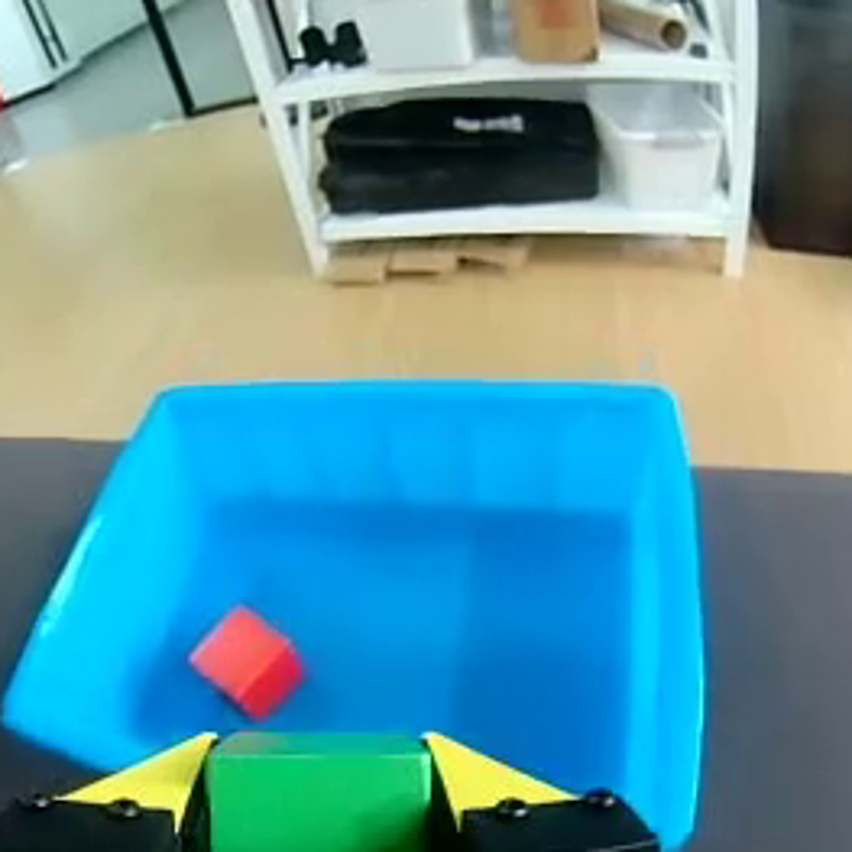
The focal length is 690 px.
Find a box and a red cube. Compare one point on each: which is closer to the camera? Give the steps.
Box: pixel (413, 432), depth ≈ 28.5 cm
Red cube: pixel (251, 665), depth ≈ 25.5 cm
Compare the depths: 25.5 < 28.5
Closer to the camera: red cube
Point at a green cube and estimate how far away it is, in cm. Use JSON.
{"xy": [319, 847], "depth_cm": 8.9}
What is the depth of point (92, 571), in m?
0.260
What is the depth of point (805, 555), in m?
0.255
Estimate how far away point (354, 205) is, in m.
1.660
